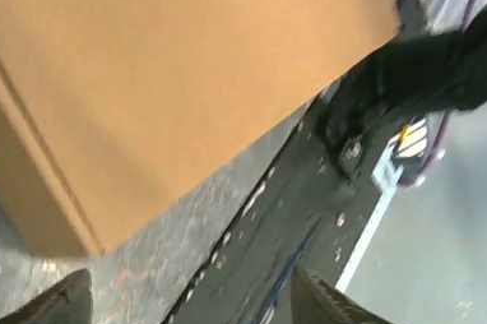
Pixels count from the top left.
Question: How far off is the box near (151, 52) from the hand's fingertips?
Answer: Something like 9.2 centimeters.

Question: distance left right from fingers to the black rail near (253, 295)?
Answer: Close to 4.0 centimeters right.

Question: Approach-axis distance from fingertips to the black rail near (253, 295), please.
Answer: I'd say 9.2 centimeters.

